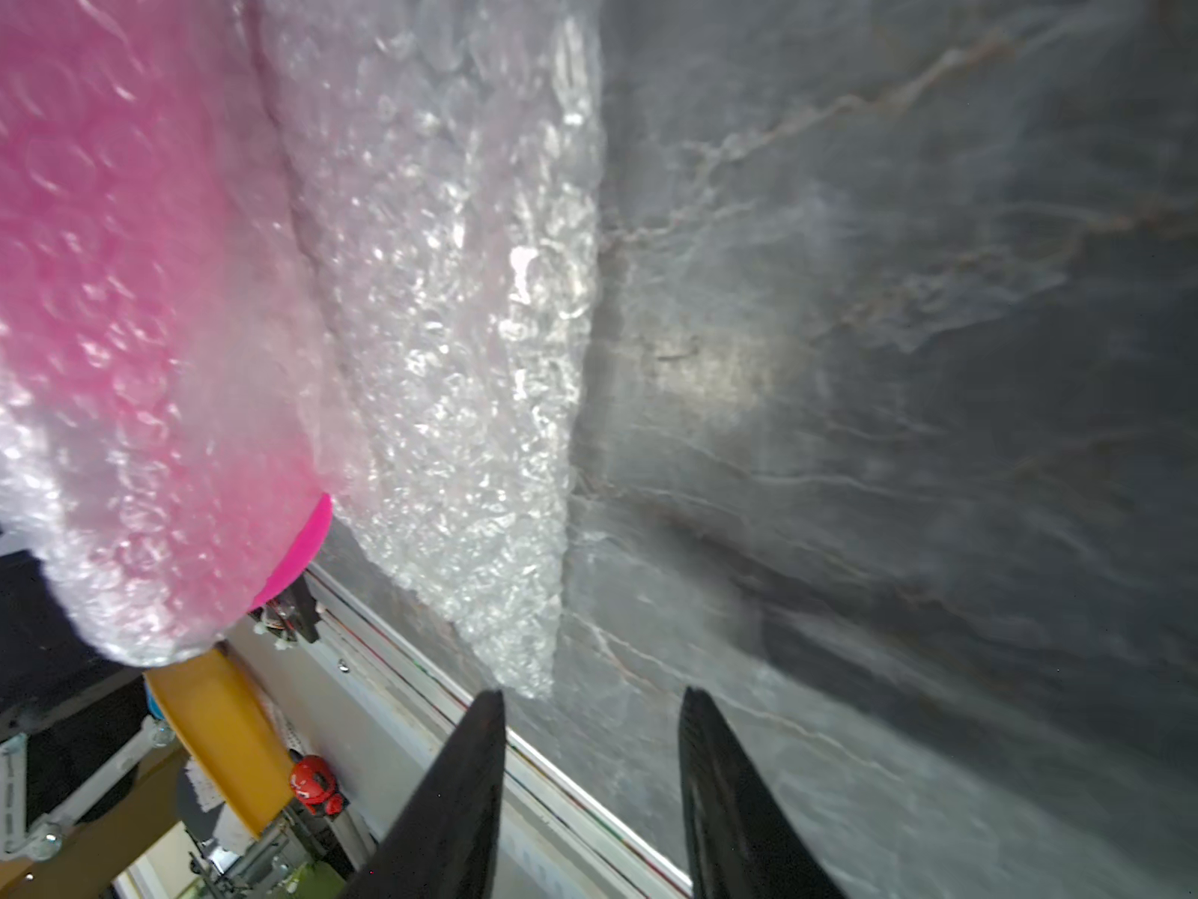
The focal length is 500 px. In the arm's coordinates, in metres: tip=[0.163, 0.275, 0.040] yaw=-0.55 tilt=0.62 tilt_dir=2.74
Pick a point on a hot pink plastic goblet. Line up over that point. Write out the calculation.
Hot pink plastic goblet: at (98, 295)
Where the gripper would land: (661, 620)
Gap right in the image ≈ -0.087 m
Gap up in the image ≈ 0.066 m
Image right, in the arm's axes = (cos(yaw), sin(yaw)) = (cos(-0.55), sin(-0.55)) = (0.853, -0.523)
Image up, in the arm's axes = (-sin(yaw), cos(yaw)) = (0.523, 0.853)
Move = gap right × image right + gap up × image up = -0.087 × (0.853, -0.523) + 0.066 × (0.523, 0.853) = (-0.040, 0.102) m
Goal = tip + move = (0.163, 0.275) + (-0.040, 0.102) = (0.123, 0.377) m
Length of the move = √((-0.040)² + 0.102²) = 0.110 m
Already lined up (within 0.02 m)? 0.110 ≥ 0.02, so no
